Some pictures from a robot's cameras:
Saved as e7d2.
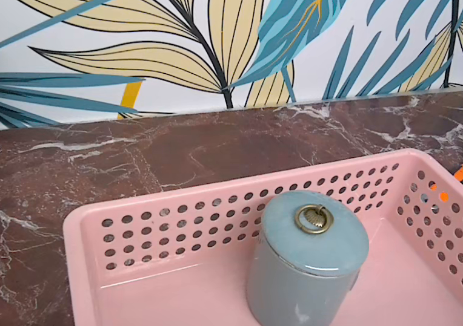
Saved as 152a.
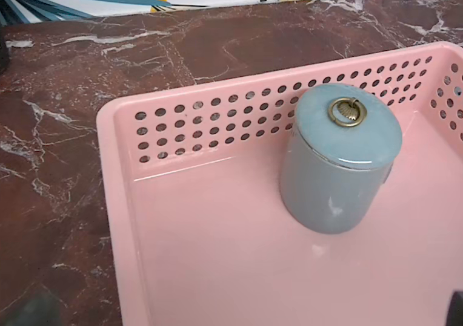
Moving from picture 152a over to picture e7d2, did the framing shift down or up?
up
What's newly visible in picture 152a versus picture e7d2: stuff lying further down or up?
down
